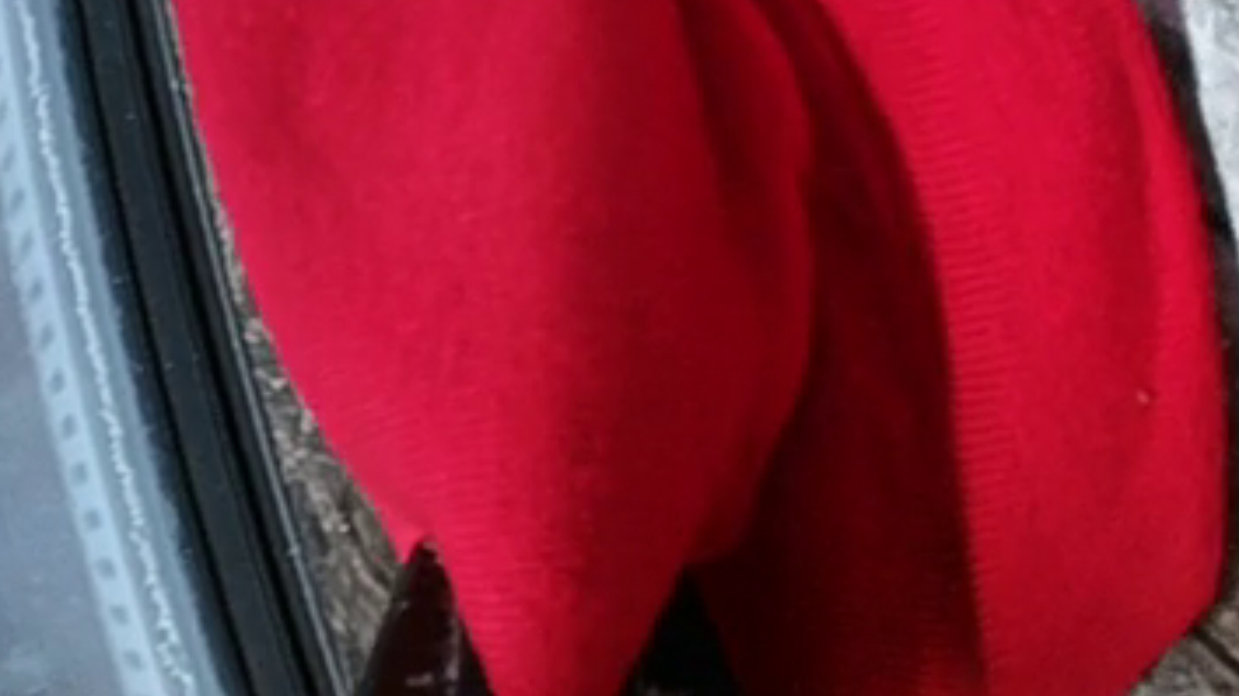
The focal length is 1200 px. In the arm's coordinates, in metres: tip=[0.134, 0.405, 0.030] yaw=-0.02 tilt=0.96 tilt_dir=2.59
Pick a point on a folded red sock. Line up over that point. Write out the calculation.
Folded red sock: pixel (747, 278)
Spot straight below the gripper: (748, 520)
Offset right in the image ≈ 0.011 m
Offset up in the image ≈ 0.024 m
Image right, in the arm's axes = (cos(yaw), sin(yaw)) = (cos(-0.02), sin(-0.02)) = (1.000, -0.020)
Image up, in the arm's axes = (-sin(yaw), cos(yaw)) = (0.020, 1.000)
Move = offset right × image right + offset up × image up = 0.011 × (1.000, -0.020) + 0.024 × (0.020, 1.000) = (0.011, 0.024) m
Goal = tip + move = (0.134, 0.405) + (0.011, 0.024) = (0.145, 0.429) m
Length of the move = √(0.011² + 0.024²) = 0.026 m
Lined up before moving (within 0.02 m)? 0.026 ≥ 0.02, so no
